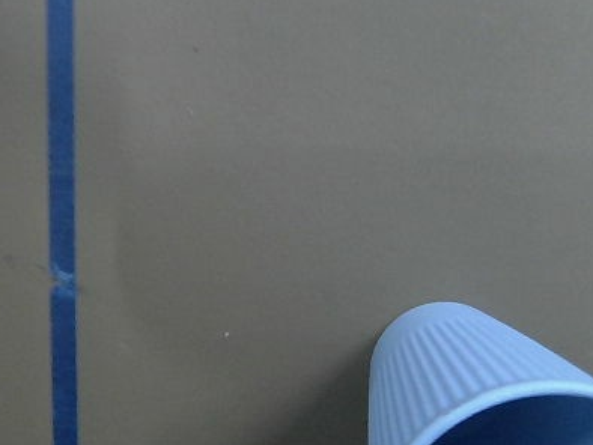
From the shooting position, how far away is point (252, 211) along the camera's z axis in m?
0.261

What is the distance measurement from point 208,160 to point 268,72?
1.54 inches

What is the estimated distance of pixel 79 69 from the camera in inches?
9.87

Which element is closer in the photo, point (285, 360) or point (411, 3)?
point (411, 3)

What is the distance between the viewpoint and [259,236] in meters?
0.263

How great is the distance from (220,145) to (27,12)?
8.4 centimetres

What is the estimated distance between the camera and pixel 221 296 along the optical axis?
26.6 centimetres

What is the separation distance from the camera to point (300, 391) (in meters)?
0.273

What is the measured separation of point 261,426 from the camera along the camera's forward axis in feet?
0.902

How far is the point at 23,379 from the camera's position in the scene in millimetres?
269

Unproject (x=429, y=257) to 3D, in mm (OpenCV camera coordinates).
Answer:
(50, 13, 266)

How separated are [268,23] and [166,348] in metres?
0.128

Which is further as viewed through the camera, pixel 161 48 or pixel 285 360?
pixel 285 360

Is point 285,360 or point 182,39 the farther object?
point 285,360

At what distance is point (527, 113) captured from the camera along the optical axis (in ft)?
0.847

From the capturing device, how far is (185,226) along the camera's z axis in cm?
26.1

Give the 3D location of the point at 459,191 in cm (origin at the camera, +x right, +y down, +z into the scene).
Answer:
(6.1, -1.2, 26.2)

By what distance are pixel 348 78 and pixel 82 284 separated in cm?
12.6

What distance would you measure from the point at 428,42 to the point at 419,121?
0.094 feet

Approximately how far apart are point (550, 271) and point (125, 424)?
0.568ft

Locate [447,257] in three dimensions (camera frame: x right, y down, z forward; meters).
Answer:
(0.057, 0.013, 0.266)
